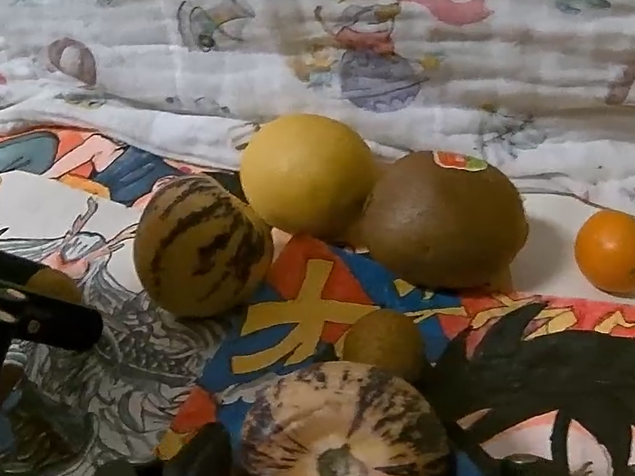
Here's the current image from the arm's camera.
> If a robot told to pick up whichever of the yellow fruit @ (308, 173) or the striped round melon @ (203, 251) is on the left grabbed the wrong one, which did it grab?
the yellow fruit
> Sweeping the striped round melon away from the brown fruit @ (443, 220) means moving it which way in the image, left or right?
left
> If a horizontal line sweeps down the photo from its top edge, which would it touch first, the striped round melon or the yellow fruit @ (308, 173)?
the yellow fruit
> Numbering them 1 and 2 from the right in this photo, which gets number 1, the yellow fruit @ (308, 173) or the brown fruit @ (443, 220)?
the brown fruit
